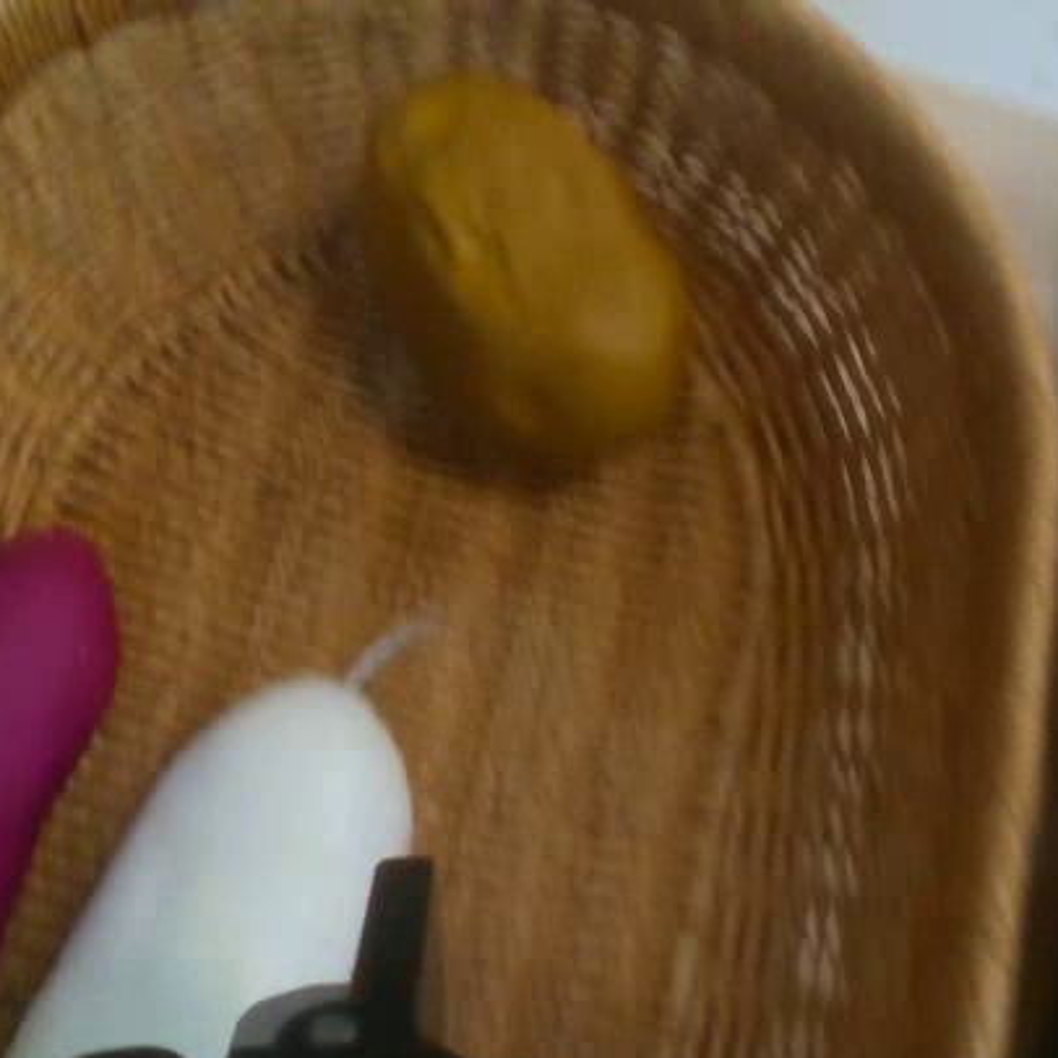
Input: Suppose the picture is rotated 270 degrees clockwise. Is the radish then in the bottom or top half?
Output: bottom
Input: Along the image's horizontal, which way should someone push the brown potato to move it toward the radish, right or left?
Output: left
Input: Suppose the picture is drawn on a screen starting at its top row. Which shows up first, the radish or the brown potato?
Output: the brown potato
